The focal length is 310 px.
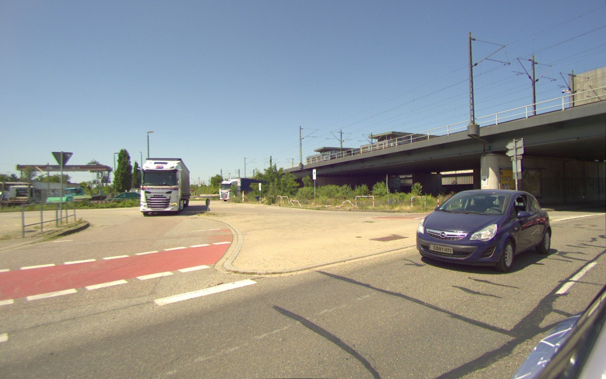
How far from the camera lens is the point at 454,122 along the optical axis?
30346mm

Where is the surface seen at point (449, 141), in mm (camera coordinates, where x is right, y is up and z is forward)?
(14977, 4257, 31122)

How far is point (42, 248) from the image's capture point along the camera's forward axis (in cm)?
837

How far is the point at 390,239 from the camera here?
9.33m

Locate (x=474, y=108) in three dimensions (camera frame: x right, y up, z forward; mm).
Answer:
(15610, 6627, 27806)

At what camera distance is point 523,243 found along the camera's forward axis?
610 cm

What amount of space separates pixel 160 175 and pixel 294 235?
17.0 m

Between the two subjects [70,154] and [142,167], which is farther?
[142,167]

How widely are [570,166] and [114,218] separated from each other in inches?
1776

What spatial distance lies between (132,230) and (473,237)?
12.2 m

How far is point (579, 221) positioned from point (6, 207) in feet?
154

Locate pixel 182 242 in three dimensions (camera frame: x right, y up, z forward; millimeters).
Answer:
(-3407, -1597, 9176)

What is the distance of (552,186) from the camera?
32764 millimetres

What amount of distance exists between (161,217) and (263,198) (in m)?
22.4

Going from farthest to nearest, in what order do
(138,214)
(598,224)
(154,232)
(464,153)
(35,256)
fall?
(464,153), (138,214), (598,224), (154,232), (35,256)

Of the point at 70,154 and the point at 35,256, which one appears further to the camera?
the point at 70,154

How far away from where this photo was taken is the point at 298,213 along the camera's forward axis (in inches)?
891

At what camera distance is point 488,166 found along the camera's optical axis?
2848 cm

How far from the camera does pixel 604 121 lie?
70.0ft

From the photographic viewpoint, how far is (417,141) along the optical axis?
3518 cm

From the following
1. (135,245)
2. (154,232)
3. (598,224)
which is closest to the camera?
(135,245)

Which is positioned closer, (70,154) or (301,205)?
(70,154)

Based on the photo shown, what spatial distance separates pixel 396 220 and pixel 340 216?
422cm
